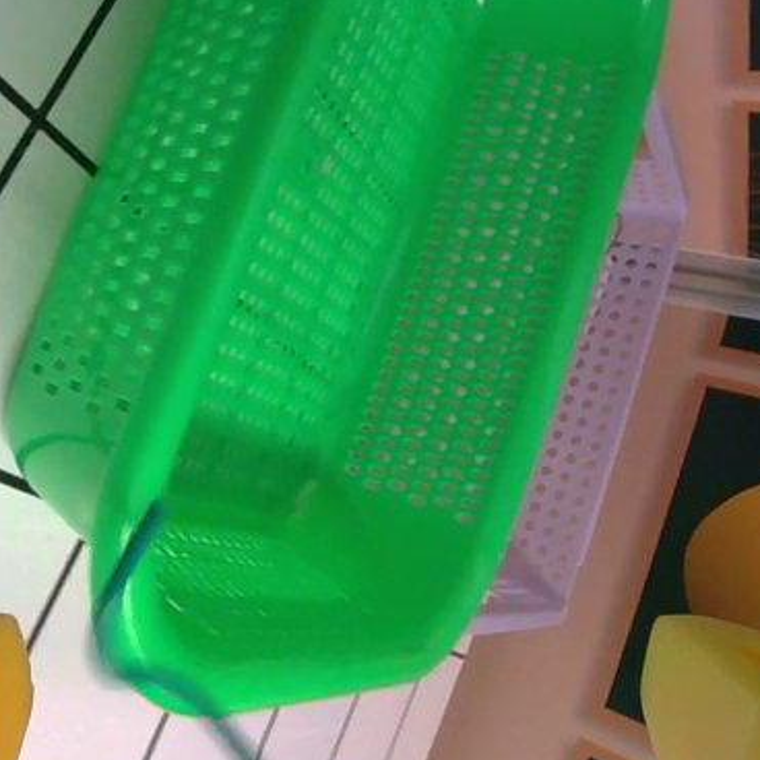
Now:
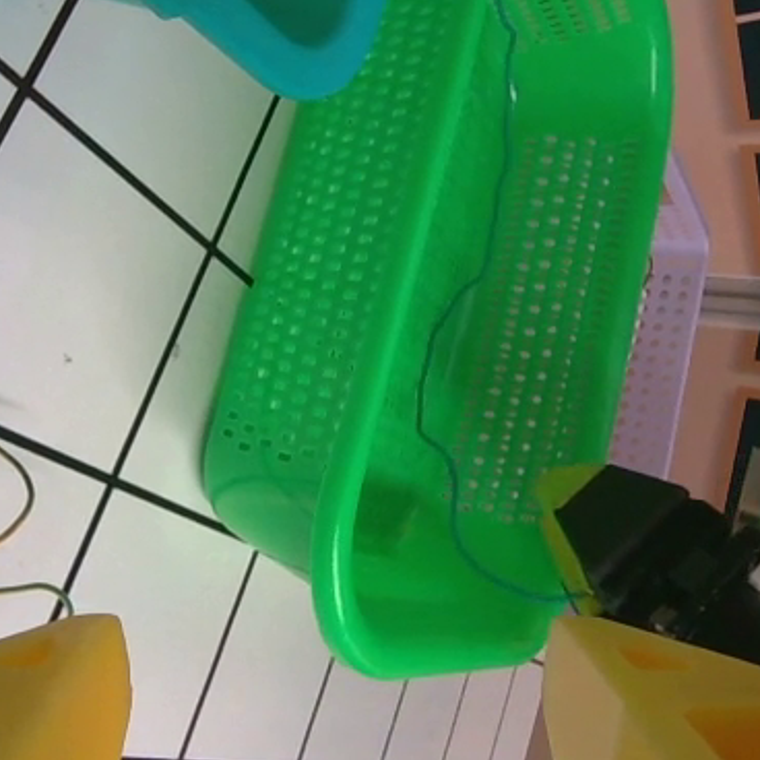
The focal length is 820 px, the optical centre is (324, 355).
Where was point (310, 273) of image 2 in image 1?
[160, 161]
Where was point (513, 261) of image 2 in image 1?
[458, 198]
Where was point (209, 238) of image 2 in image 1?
[36, 105]
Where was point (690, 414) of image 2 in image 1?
[645, 397]
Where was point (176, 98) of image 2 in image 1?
out of view
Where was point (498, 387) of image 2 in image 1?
[427, 345]
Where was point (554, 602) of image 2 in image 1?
[468, 606]
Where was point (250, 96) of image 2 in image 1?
out of view
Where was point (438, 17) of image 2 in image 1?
out of view
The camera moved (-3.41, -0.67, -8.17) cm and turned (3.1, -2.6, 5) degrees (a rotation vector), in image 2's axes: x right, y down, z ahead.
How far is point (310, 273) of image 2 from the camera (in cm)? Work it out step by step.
In image 1: (160, 161)
Lens distortion: small
With the camera's turn undone = (160, 161) rotated by (-3.1, 2.6, -5) degrees = (186, 222)
Disparity in x = 186 - 310 = -124 px
Pixels from centre = 186 - 324 = -138 px
Depth = (focal length · move right - pixels from centre · move ahead) / disparity = (820 · (-3.41) - (-138) · (-8.17)) / (-124) = (-2796.2 - 1127.46) / (-124) = -3923.66 / (-124) = 31.6 cm
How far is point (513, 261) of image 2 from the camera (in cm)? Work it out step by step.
In image 1: (458, 198)
Lens distortion: small
With the camera's turn undone = (458, 198) rotated by (-3.1, 2.6, -5) degrees = (483, 230)
Disparity in y = 230 - 261 = -31 px
Pixels from centre = 230 - 355 = -125 px
Depth = (focal length · move down - pixels from centre · move ahead) / disparity = (820 · (-0.67) - (-125) · (-8.17)) / (-31) = (-549.4 - 1021.25) / (-31) = -1570.65 / (-31) = 50.7 cm
